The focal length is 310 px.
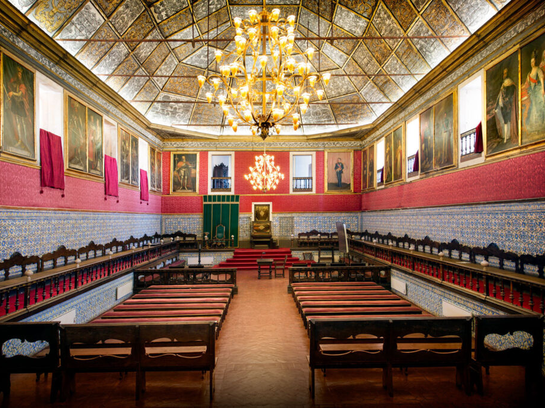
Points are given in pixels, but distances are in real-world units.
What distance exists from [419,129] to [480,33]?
4.37m

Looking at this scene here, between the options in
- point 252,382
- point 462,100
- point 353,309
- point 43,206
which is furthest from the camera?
point 462,100

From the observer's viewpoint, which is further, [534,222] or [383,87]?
[383,87]

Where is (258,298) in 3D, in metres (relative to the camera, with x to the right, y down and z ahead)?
(-0.45, 3.02, 9.81)

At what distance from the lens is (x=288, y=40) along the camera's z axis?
7164 millimetres

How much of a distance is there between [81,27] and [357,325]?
1058 centimetres

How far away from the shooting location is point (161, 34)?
1141 centimetres

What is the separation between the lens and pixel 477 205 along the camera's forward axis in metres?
8.93

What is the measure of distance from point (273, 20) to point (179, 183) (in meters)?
13.7

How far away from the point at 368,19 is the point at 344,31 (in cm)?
129

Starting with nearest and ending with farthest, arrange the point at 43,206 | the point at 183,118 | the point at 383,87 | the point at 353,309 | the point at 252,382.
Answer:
the point at 252,382 < the point at 353,309 < the point at 43,206 < the point at 383,87 < the point at 183,118

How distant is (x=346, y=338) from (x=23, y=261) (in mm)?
7231

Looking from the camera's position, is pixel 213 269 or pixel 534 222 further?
pixel 213 269

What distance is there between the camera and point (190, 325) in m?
3.94

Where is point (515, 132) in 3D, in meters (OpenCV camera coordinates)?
(5.75, -1.68, 7.55)

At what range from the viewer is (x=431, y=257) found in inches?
374

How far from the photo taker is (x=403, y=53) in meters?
11.3

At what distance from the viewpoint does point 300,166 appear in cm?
2515

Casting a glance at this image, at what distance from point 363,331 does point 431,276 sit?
5.89 metres

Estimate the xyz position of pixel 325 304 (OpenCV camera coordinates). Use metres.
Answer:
(1.13, 2.18, 6.76)

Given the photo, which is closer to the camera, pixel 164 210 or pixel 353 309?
pixel 353 309

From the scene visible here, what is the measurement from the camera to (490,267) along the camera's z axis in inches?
298

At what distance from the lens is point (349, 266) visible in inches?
417
